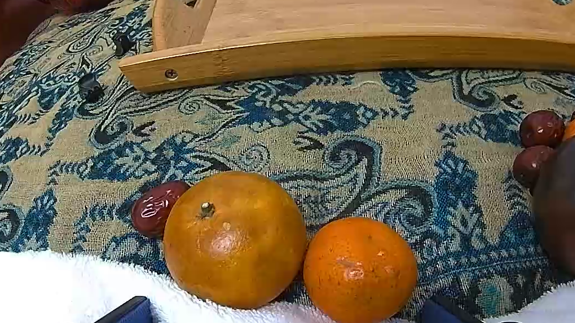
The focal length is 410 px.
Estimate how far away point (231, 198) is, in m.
0.138
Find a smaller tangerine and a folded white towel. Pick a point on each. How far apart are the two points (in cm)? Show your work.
Smaller tangerine: at (359, 270), depth ≈ 13.5 cm
Folded white towel: at (34, 291), depth ≈ 15.0 cm
Gap across the image ≈ 13.5 cm
Depth gap = 15.0 - 13.5 = 1.5 cm
Distance = √(gap across the image² + depth gap²) = √(13.5² + 1.5²) = 13.6 cm
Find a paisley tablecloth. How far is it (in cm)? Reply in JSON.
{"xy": [348, 132], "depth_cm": 21.2}
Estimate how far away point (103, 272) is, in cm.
15.3
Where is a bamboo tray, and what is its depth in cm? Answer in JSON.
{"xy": [370, 5], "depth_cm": 29.3}
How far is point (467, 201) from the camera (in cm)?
17.8
